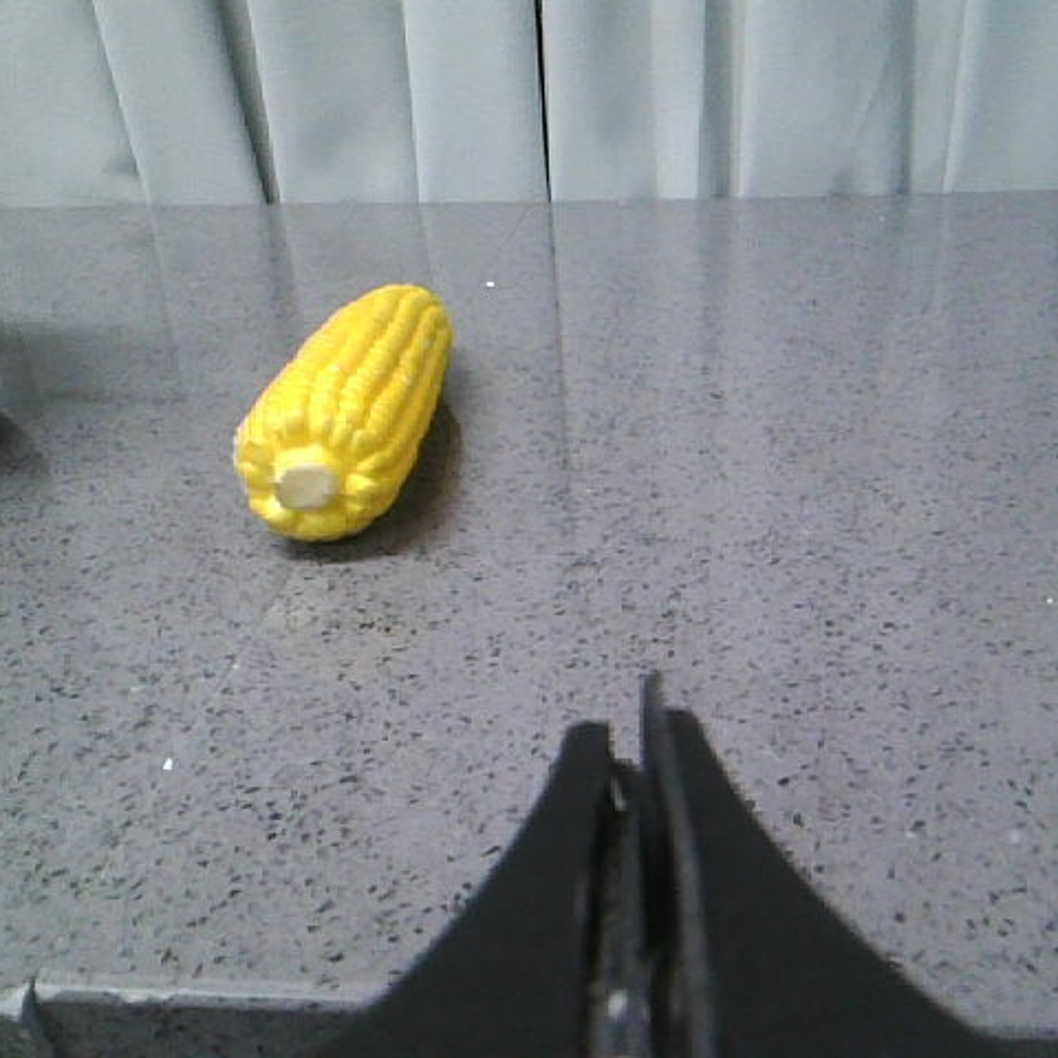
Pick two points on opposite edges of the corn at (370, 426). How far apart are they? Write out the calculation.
Real size: about 4.8 cm
Endpoints: (294, 361), (414, 463)
Size in the image = sqrt((414 - 294)^2 + (463 - 361)^2) = 157 px
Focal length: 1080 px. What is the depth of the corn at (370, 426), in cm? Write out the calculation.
Distance from the camera = focal length * real size / size in the image = 1080 * 4.8 / 157 = 33.0 cm
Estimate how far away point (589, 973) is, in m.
0.07
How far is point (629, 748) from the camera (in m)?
0.10
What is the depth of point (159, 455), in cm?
38.8
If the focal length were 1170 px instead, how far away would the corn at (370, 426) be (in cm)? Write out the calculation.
Distance from the camera = focal length * real size / size in the image = 1170 * 4.8 / 157 = 35.8 cm
